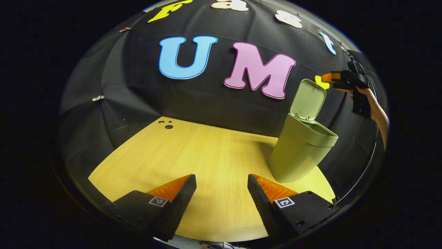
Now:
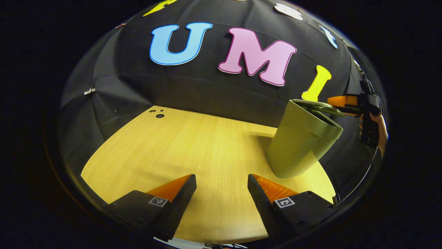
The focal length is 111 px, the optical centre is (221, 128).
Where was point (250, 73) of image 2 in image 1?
[253, 88]
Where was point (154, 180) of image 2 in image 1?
hidden
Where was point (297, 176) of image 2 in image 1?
[297, 181]
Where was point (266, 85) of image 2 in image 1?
[267, 99]
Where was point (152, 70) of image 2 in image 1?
[161, 82]
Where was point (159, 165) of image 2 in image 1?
[170, 172]
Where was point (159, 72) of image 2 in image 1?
[168, 84]
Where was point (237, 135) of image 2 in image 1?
[241, 145]
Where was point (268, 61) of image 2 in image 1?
[269, 75]
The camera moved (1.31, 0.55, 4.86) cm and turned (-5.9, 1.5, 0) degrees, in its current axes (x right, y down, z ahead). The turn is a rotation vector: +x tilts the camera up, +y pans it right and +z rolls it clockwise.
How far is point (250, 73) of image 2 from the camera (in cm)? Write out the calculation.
In image 1: (253, 88)
Lens distortion: too large to triangulate
Estimated depth ≈ 47.8 cm
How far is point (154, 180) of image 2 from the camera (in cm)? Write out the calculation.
In image 1: hidden, so can't triangulate
Estimated depth ≈ 26.9 cm
